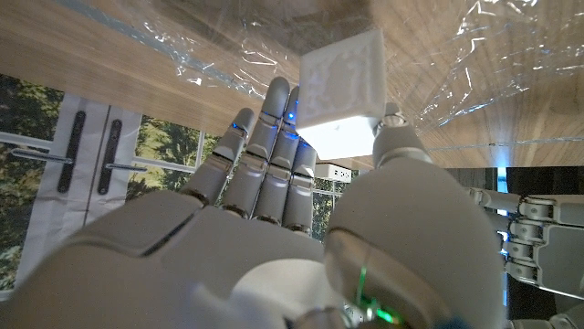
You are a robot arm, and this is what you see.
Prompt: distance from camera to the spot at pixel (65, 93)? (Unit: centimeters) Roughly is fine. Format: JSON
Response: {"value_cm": 33}

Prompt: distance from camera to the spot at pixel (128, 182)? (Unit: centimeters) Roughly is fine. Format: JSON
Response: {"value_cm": 37}

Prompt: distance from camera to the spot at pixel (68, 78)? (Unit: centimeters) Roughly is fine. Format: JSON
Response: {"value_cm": 27}

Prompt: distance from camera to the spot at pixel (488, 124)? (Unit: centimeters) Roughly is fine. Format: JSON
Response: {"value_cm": 27}

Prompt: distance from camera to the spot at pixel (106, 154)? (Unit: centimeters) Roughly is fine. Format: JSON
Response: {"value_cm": 35}

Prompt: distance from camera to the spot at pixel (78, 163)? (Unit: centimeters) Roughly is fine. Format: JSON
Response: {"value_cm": 33}

